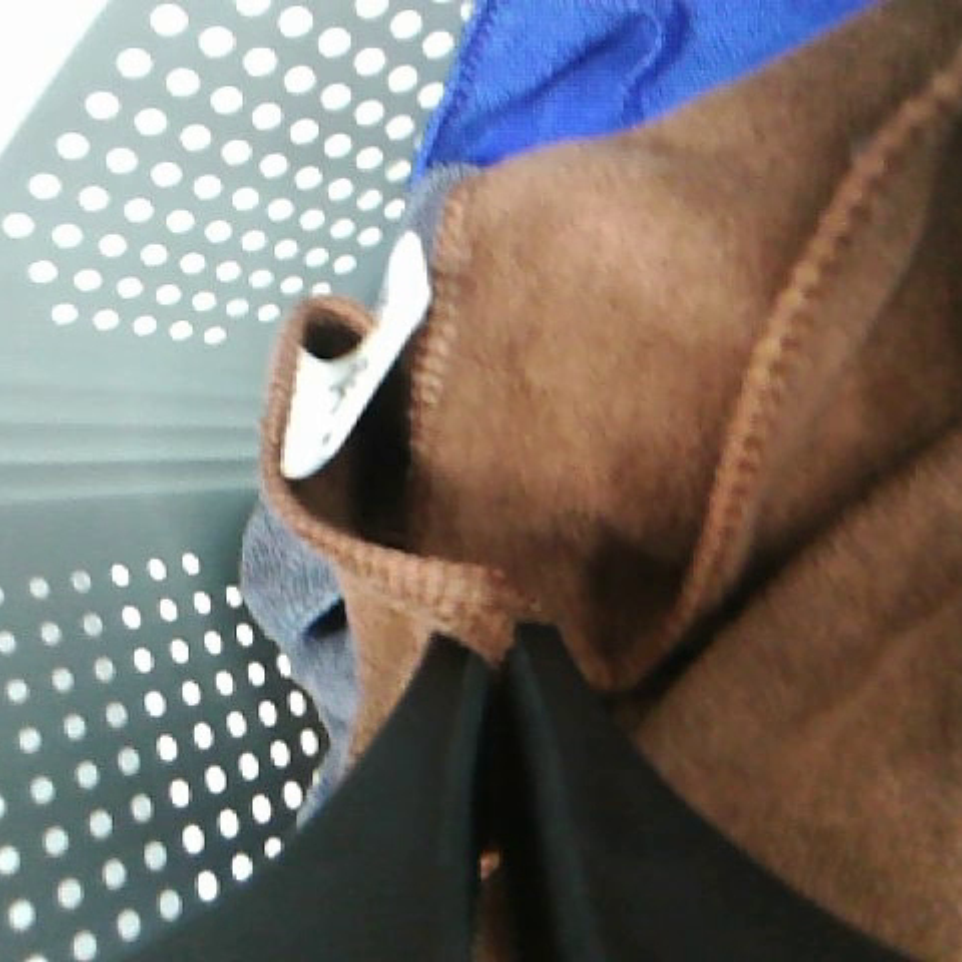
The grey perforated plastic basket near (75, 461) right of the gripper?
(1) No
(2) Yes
(1) No
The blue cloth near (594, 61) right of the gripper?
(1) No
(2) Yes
(2) Yes
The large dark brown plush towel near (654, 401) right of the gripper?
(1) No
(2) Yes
(2) Yes
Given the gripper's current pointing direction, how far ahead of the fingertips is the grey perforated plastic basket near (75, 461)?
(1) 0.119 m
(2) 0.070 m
(1) 0.119 m
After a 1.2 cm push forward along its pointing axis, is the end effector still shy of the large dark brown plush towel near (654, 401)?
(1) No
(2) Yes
(2) Yes
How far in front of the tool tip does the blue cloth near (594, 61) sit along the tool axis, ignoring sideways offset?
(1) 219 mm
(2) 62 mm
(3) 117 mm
(3) 117 mm
